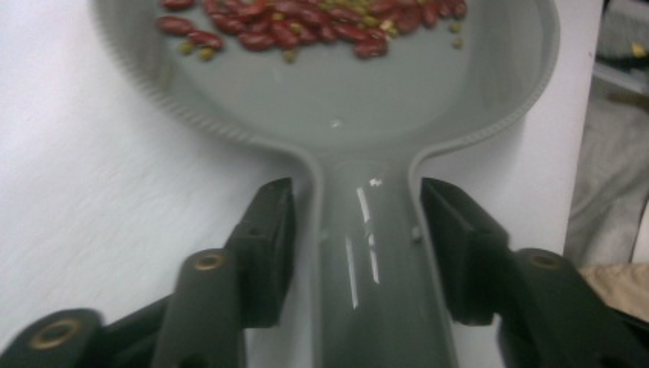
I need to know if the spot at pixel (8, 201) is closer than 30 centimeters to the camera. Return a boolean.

True

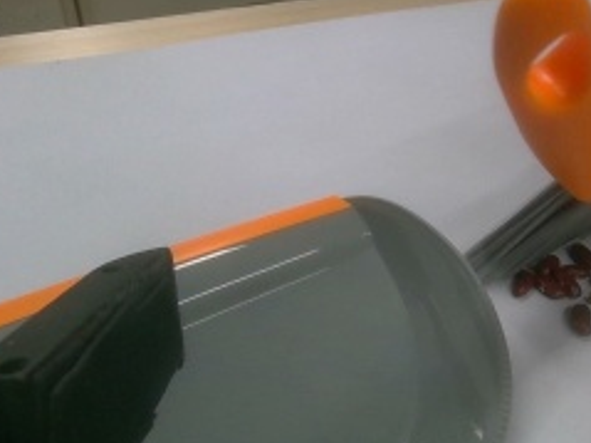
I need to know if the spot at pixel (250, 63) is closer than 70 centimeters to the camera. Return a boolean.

True

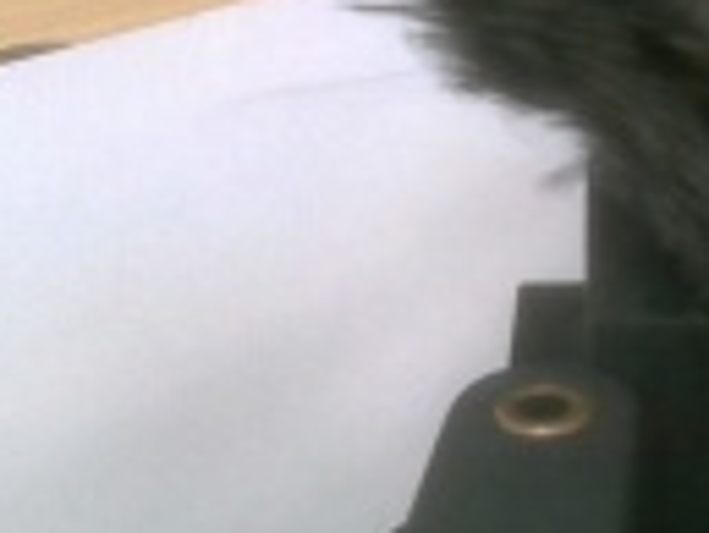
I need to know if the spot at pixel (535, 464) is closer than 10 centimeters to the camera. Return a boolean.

True

